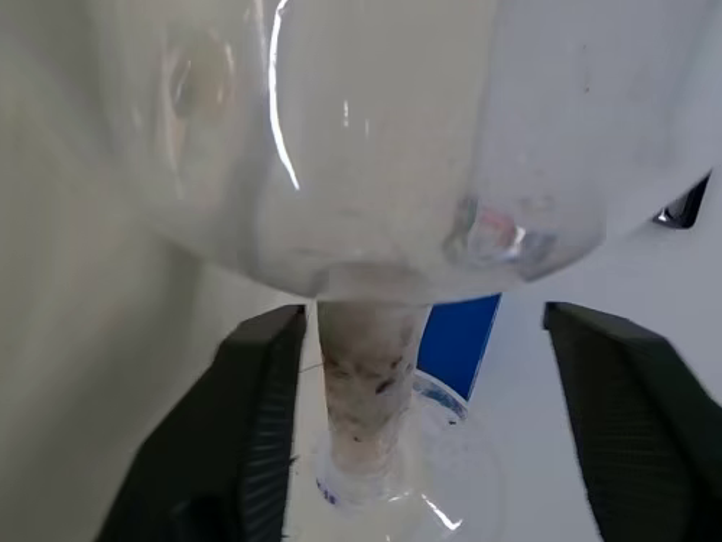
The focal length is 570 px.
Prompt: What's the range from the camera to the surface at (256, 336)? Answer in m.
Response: 0.081 m

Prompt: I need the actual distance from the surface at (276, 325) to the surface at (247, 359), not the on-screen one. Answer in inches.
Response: 0.4 in

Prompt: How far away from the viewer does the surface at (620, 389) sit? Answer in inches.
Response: 2.9 in

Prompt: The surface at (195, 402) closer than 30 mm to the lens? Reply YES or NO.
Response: NO

